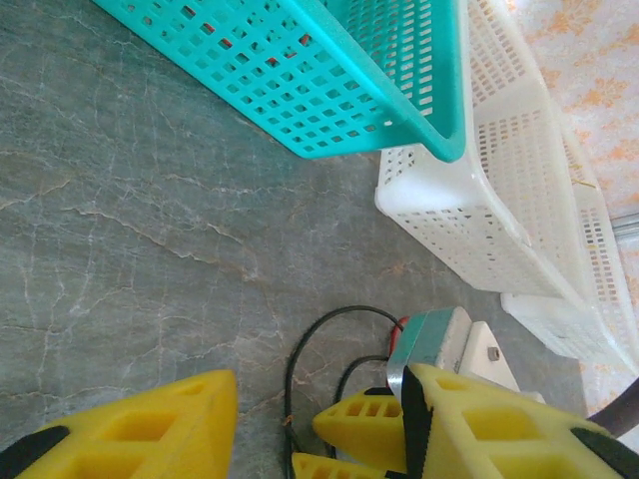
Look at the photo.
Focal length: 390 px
<question>What move do the gripper fingers need, in their own frame, to reach the teal basket located at (342, 89)? Reply in plain English.</question>
<answer>1.1 centimetres to the right, 5.5 centimetres up and 14.1 centimetres forward in the hand's frame.</answer>
<question>What's the approach-axis offset to the white basket located at (495, 215) from the fingertips? Tell me briefly.</question>
<answer>17.0 centimetres in the pointing direction.</answer>
<question>Should you shift left or right to be lined up with the white basket located at (495, 215)? Answer in a sentence.</question>
<answer>It's right for the white basket located at (495, 215).</answer>
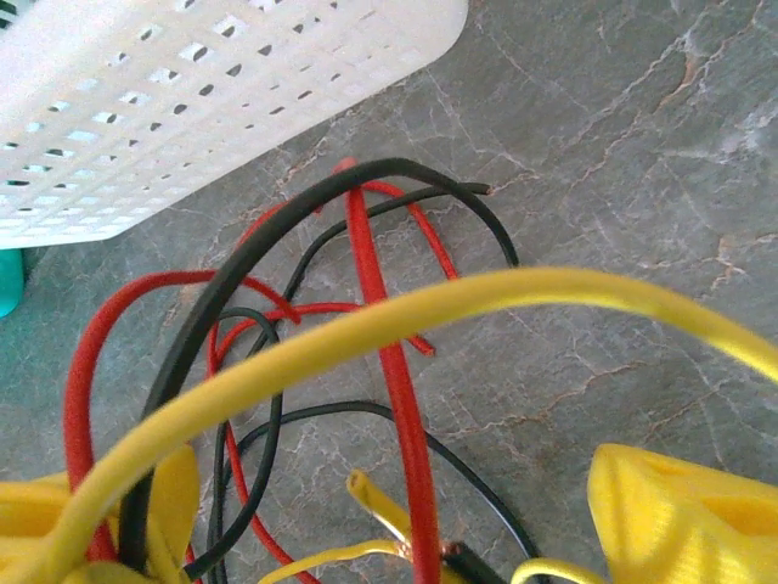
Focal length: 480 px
<question>What move do the gripper fingers need, in their own frame, to reach the white basket located at (134, 102)? Reply in plain English.</question>
<answer>6.1 centimetres to the left, 6.3 centimetres up and 4.9 centimetres forward in the hand's frame.</answer>
<question>What's the approach-axis offset to the teal basket located at (12, 274) from the fingertips? Tell me briefly.</question>
<answer>16.2 centimetres in the pointing direction.</answer>
<question>Should you shift left or right to be lined up with the teal basket located at (12, 274)? Answer in a sentence.</question>
<answer>It's left for the teal basket located at (12, 274).</answer>
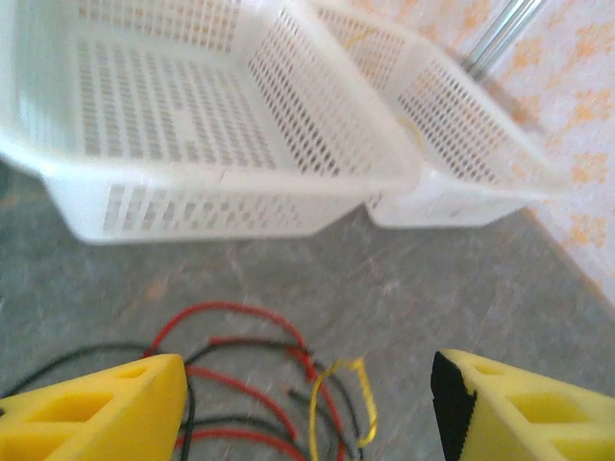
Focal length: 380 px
<question>What move do the gripper fingers need, in their own frame, to reach the white basket located at (169, 119)? Reply in plain English.</question>
<answer>13.1 centimetres to the left, 1.2 centimetres up and 29.4 centimetres forward in the hand's frame.</answer>
